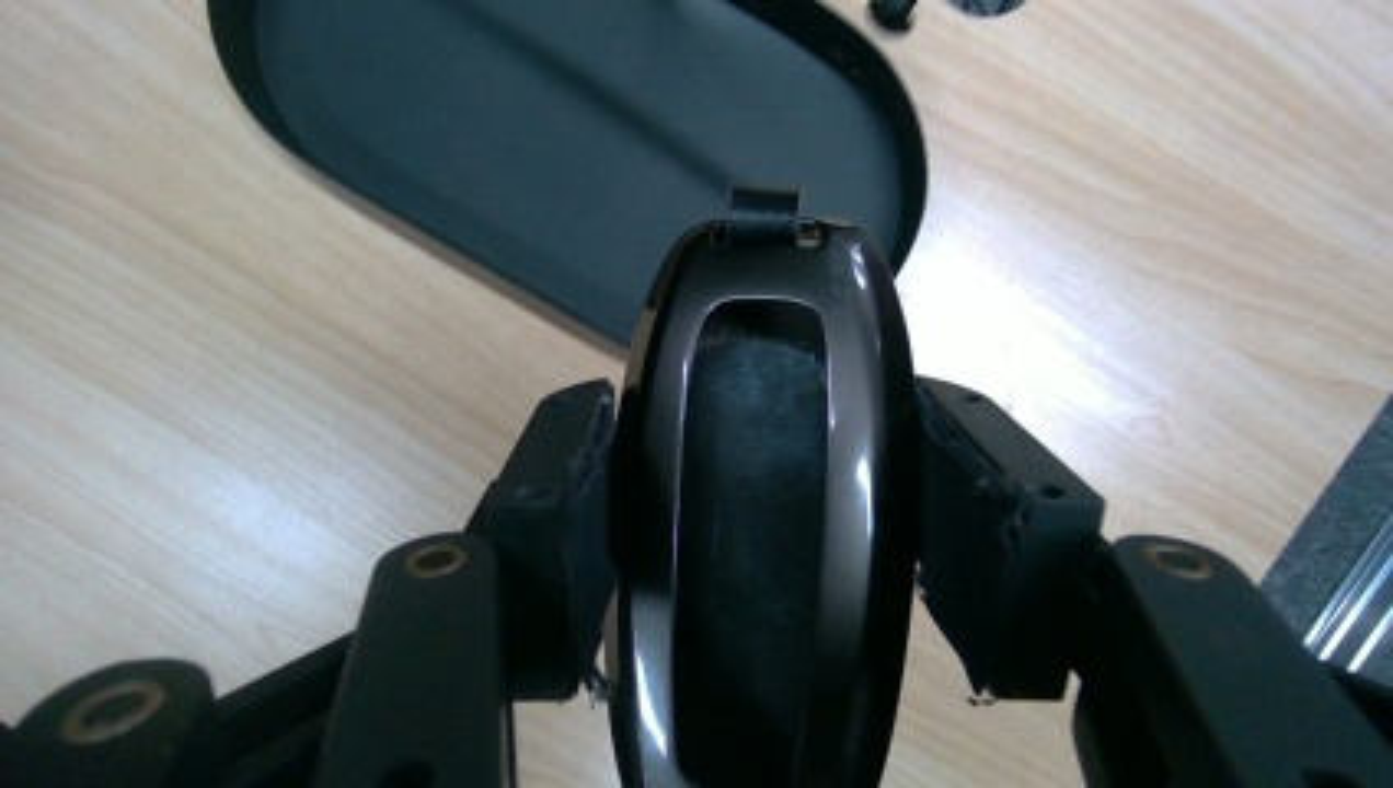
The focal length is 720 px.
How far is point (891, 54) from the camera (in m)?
0.30
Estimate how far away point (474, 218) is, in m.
0.31
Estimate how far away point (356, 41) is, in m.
0.30
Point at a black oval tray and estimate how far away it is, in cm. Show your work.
Pixel: (543, 132)
Endpoints: (320, 174), (924, 174)
Span in pixels = 924 − 320 = 604 px
Physical span ≈ 25.7 cm
Depth = focal length × physical span / span in pixels = 720 × 25.7 / 604 = 30.6 cm
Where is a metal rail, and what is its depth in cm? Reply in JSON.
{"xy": [1355, 576], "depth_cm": 96.7}
